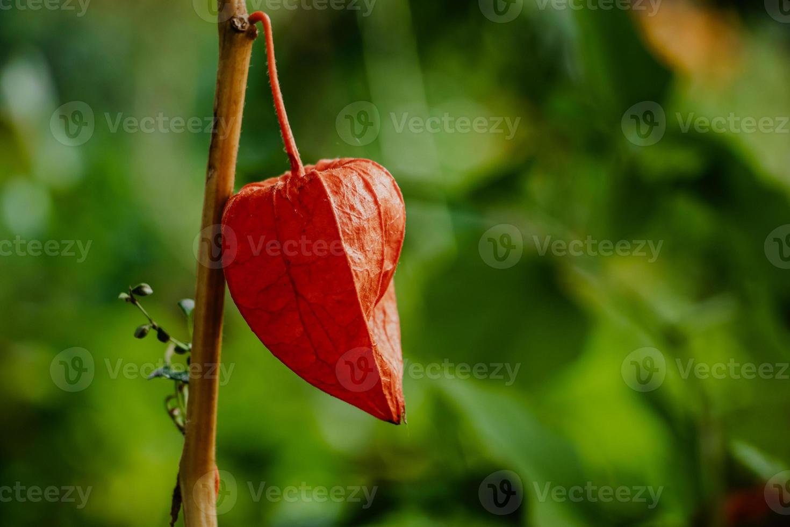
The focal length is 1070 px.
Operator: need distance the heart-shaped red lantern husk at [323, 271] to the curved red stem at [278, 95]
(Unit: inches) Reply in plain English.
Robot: approx 1.4 in
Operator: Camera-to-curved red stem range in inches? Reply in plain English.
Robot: It's roughly 8.4 in from the lens.
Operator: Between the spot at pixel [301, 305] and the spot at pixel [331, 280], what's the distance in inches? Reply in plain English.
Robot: It's about 0.3 in.
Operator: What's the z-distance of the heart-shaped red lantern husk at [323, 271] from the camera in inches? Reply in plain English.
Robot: That's 8.2 in.
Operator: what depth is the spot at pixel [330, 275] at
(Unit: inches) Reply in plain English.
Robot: Depth: 8.2 in.
